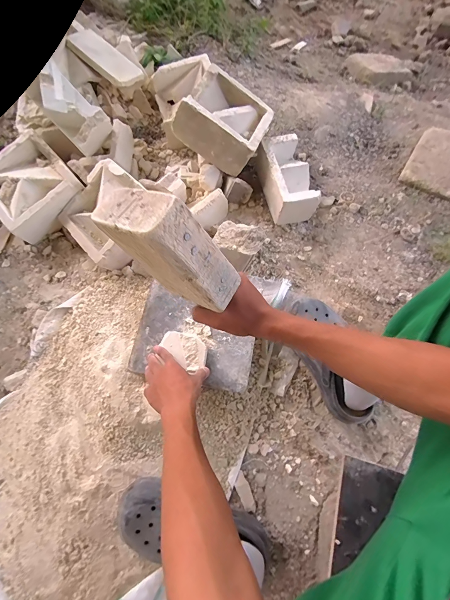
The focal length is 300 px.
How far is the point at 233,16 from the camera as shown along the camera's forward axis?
1.326 m

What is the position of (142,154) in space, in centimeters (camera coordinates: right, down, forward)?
(-23.8, -41.9, 85.0)

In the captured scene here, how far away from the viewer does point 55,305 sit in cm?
69.0

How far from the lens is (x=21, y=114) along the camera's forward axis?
0.758 metres

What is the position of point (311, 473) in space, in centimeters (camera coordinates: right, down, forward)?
(17.1, 34.4, 60.3)

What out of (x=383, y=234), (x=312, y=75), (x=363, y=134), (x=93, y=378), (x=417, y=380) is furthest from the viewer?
(x=312, y=75)

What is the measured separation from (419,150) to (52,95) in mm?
903

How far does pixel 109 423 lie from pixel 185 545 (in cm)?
35.8

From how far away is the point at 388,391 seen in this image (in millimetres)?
333

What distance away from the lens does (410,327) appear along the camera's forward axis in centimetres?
43.2

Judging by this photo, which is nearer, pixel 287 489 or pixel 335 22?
pixel 287 489

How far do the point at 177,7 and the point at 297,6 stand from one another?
2.379 feet

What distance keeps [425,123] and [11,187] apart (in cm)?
113.3

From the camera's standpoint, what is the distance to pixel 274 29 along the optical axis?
133.1 centimetres

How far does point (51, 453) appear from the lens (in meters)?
0.553

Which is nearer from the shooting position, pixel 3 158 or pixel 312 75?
pixel 3 158

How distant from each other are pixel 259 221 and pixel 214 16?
2.580ft

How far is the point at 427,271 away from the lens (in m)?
0.730

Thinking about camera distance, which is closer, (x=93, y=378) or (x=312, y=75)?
(x=93, y=378)

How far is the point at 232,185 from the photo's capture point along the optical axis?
74.0 cm

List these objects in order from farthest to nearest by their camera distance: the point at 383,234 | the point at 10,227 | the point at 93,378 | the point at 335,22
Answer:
1. the point at 335,22
2. the point at 383,234
3. the point at 10,227
4. the point at 93,378

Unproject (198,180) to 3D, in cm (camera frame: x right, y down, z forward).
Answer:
(-7.1, -31.3, 77.7)

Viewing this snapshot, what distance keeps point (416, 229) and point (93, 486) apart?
0.911m
